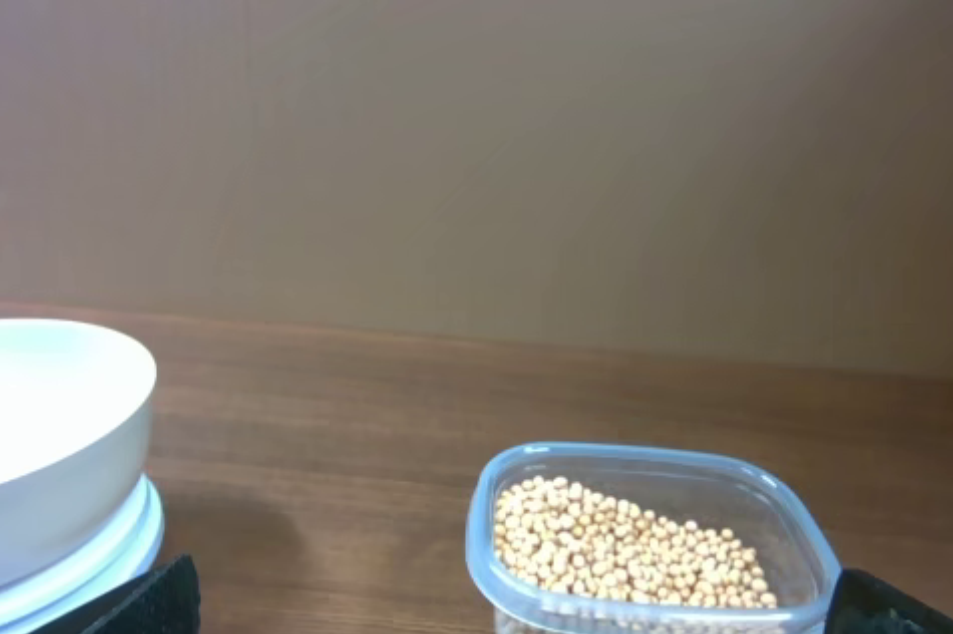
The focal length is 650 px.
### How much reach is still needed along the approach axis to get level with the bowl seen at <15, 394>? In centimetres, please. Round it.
~24 cm.

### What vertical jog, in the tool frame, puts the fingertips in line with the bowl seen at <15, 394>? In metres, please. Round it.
0.09 m down.

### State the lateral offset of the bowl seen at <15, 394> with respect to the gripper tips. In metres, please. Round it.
0.27 m to the left.

